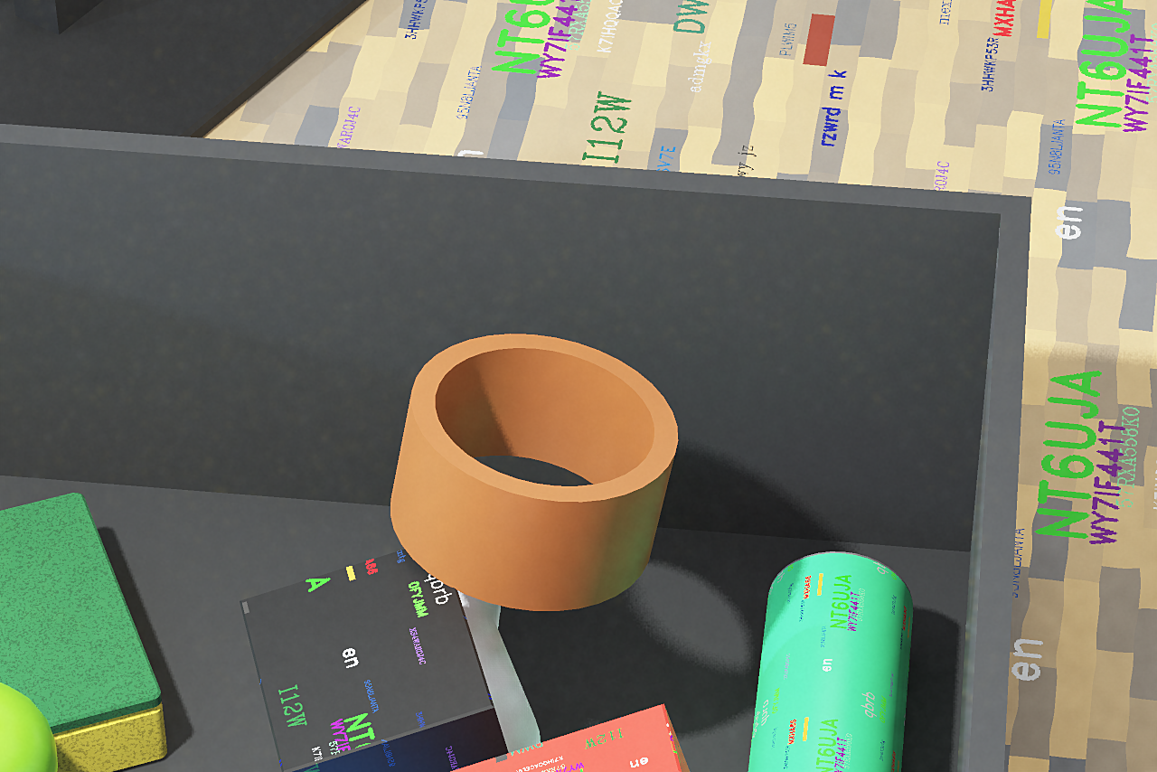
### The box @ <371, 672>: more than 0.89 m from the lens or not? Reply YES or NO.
YES

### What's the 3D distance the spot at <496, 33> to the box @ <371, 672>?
0.50 m

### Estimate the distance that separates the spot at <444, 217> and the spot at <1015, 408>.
0.23 m

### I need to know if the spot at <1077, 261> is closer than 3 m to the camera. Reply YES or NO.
YES

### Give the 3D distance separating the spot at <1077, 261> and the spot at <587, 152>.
0.22 m

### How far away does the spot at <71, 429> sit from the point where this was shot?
1.49 m

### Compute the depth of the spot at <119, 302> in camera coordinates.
1.44 m

